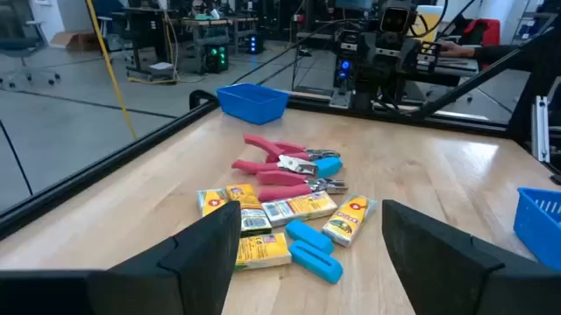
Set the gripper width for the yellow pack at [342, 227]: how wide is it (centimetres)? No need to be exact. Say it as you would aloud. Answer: Three centimetres
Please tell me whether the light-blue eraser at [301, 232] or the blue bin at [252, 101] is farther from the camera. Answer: The blue bin
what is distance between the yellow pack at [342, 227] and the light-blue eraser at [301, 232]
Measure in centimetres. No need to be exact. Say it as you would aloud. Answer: Five centimetres
